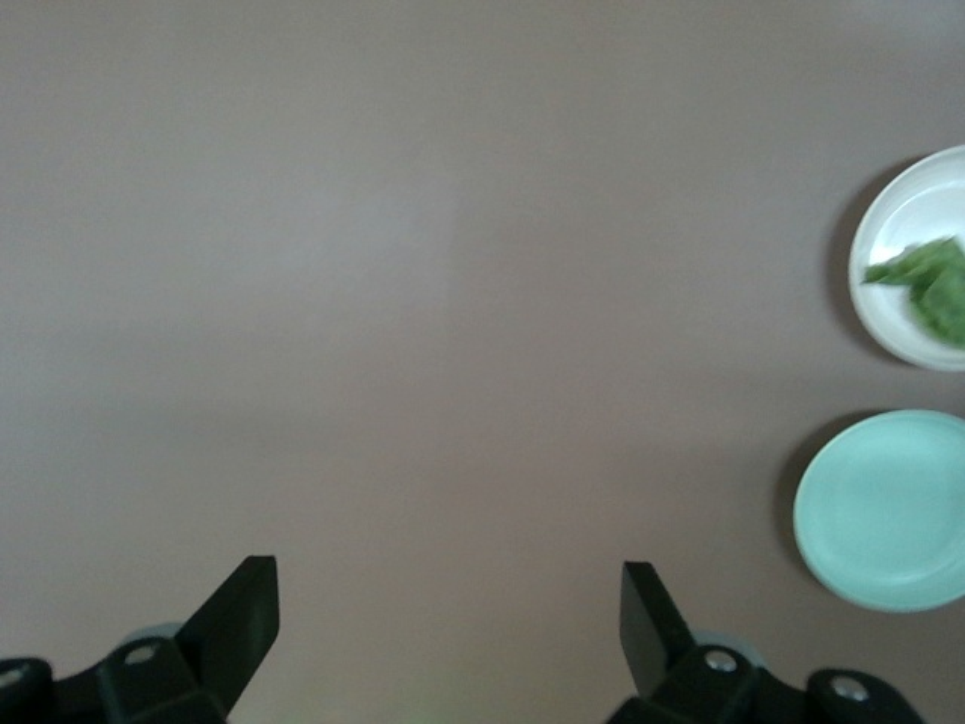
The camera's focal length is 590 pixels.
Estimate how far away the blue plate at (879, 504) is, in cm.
59.0
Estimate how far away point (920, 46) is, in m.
0.519
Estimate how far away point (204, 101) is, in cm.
60.1
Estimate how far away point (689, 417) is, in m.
0.589
